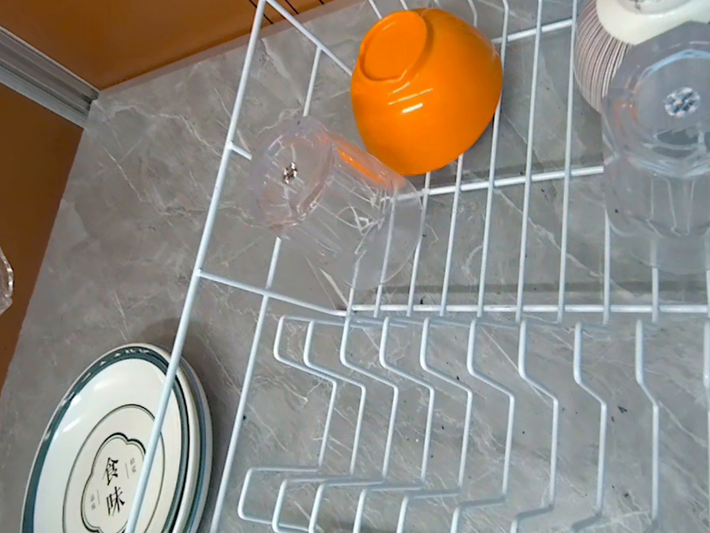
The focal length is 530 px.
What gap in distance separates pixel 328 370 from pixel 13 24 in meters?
0.61

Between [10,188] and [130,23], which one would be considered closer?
[130,23]

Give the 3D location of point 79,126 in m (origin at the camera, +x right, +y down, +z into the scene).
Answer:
(-0.375, -0.184, 0.825)

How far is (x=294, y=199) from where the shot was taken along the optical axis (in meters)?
0.32

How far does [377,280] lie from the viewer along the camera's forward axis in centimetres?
40.0

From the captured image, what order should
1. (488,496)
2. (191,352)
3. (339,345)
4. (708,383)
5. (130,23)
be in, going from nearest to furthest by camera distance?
(708,383), (488,496), (339,345), (191,352), (130,23)

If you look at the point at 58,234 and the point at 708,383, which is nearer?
the point at 708,383

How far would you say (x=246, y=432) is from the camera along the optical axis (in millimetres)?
432

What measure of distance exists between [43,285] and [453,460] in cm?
55.5

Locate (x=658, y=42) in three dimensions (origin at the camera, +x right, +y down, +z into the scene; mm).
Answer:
(131, -91, 211)

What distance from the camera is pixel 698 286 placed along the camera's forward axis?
0.883 feet

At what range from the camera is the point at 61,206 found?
0.72 meters

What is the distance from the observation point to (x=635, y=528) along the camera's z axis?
0.25 m

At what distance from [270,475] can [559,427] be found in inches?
8.59

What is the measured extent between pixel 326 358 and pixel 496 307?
0.14 m

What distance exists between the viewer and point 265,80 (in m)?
0.57

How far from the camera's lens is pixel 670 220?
22.1cm

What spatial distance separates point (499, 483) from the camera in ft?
0.99

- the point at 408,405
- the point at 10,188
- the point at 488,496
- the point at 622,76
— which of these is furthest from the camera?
the point at 10,188

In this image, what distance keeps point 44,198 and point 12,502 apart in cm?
36.6

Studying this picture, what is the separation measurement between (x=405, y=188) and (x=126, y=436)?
0.30m

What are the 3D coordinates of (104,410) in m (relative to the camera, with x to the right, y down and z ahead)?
(-0.207, 0.115, 0.494)

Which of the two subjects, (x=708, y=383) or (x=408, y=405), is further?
(x=408, y=405)
